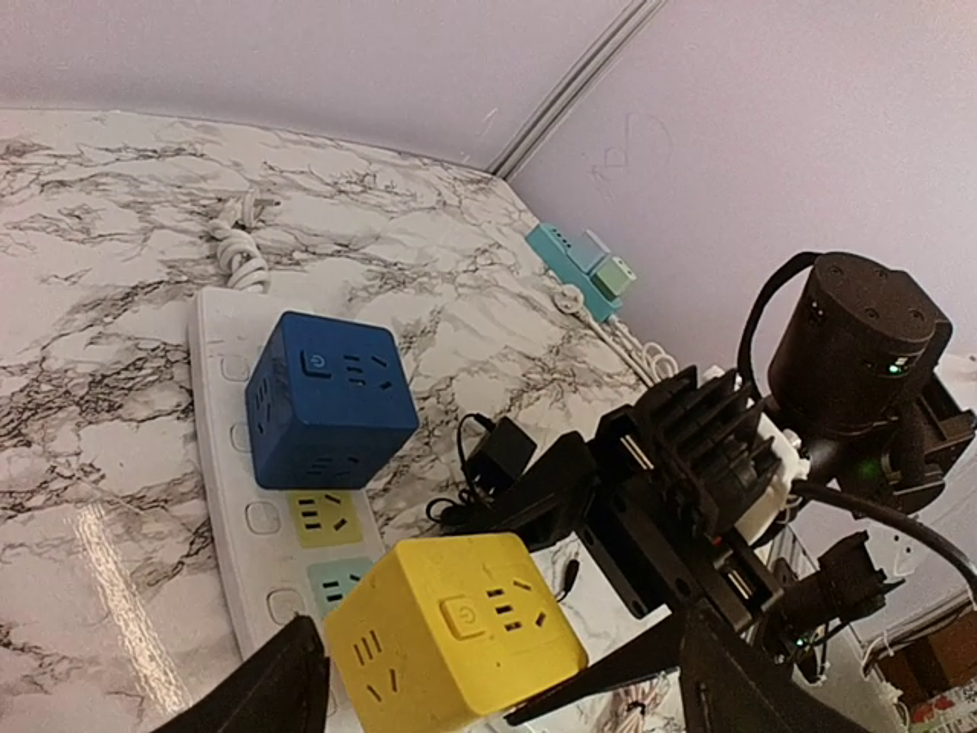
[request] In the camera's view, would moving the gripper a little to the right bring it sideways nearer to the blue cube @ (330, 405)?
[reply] no
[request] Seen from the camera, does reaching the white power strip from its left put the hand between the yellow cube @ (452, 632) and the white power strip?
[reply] no
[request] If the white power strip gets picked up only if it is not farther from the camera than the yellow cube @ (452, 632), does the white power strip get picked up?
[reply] no
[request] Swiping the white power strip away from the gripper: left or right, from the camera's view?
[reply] left
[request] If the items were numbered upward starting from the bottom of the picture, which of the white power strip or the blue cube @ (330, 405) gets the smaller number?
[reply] the white power strip
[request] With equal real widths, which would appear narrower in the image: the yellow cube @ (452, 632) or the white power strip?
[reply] the white power strip
